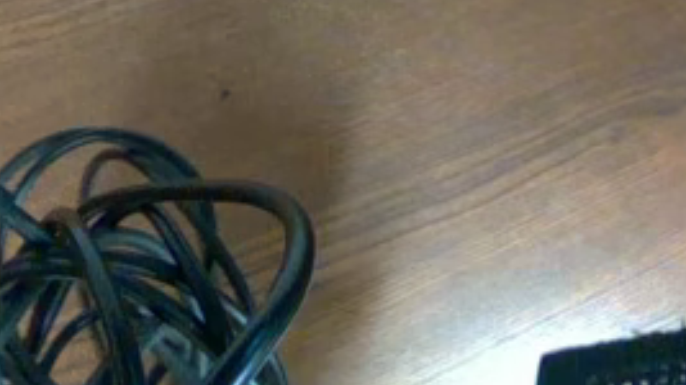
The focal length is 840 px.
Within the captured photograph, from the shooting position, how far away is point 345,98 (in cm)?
45.9

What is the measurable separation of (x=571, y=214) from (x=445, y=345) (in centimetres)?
10.7

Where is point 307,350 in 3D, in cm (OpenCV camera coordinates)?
(-1.9, 8.1, 43.1)

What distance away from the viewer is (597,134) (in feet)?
1.687

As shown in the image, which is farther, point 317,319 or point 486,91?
point 486,91

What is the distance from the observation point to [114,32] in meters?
0.417

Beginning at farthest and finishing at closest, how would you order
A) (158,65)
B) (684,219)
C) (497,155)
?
(684,219), (497,155), (158,65)

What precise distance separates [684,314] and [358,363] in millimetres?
199

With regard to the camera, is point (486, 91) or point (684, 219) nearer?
point (486, 91)

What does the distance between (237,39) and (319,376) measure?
18.0cm

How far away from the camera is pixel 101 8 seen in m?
0.416

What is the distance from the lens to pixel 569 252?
496 millimetres

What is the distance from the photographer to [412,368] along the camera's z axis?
452 mm

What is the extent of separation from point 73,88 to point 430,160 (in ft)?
0.642

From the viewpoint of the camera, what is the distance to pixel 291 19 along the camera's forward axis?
45.4 centimetres

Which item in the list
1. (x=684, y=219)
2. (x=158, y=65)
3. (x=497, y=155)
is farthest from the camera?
(x=684, y=219)

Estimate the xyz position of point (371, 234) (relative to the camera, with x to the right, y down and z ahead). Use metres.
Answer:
(0.013, 0.022, 0.453)

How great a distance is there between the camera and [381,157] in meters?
0.462

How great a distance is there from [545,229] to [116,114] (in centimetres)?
24.5

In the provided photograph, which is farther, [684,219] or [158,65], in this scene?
[684,219]

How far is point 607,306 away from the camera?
500 millimetres

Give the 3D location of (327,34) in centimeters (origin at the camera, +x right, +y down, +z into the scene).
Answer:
(-1.0, -8.6, 46.1)

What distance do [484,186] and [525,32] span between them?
0.095 m
